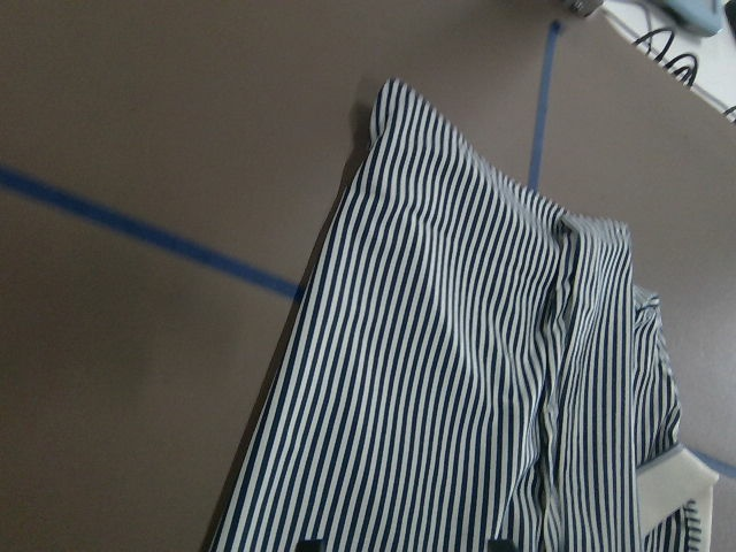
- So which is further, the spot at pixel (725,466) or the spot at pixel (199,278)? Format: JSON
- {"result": "spot at pixel (725,466)"}
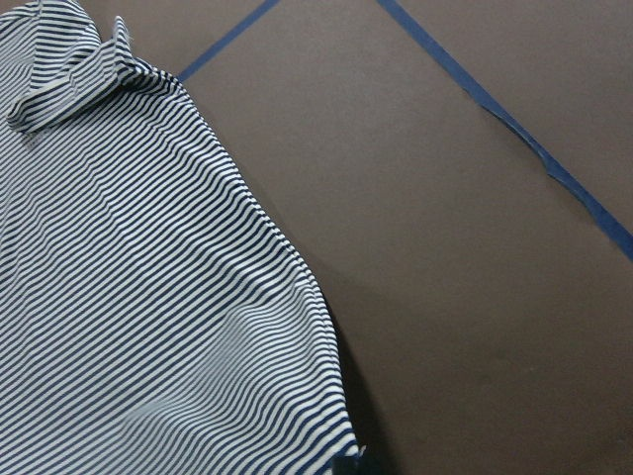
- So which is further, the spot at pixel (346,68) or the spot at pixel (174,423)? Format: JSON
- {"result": "spot at pixel (346,68)"}
